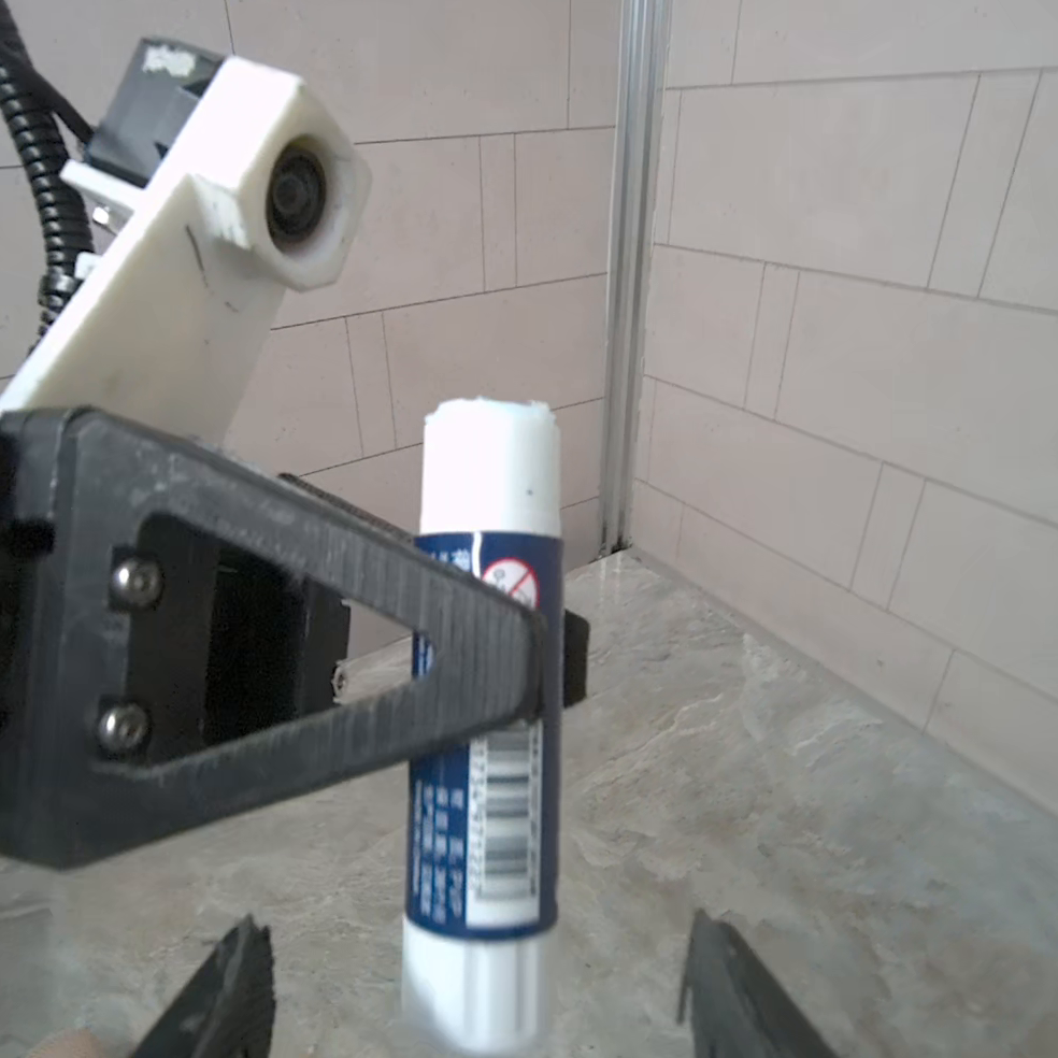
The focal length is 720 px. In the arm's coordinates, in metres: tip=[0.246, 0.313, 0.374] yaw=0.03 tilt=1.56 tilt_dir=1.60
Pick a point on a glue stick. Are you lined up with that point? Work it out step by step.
Glue stick: at (482, 832)
Spot straight below the gripper: (471, 1034)
Offset right in the picture ≈ 0.002 m
Offset up in the picture ≈ 0.015 m
Picture right, in the arm's axes = (cos(yaw), sin(yaw)) = (cos(0.03), sin(0.03)) = (1.000, 0.030)
Picture up, in the arm's axes = (-sin(yaw), cos(yaw)) = (-0.030, 1.000)
Move = offset right · picture right + offset up · picture up = 0.002 · (1.000, 0.030) + 0.015 · (-0.030, 1.000) = (0.002, 0.015) m
New position = tip + move = (0.246, 0.313) + (0.002, 0.015) = (0.248, 0.328) m
Length of the move = √(0.002² + 0.015²) = 0.015 m
Lined up (within 0.02 m)? 0.015 < 0.02, so yes
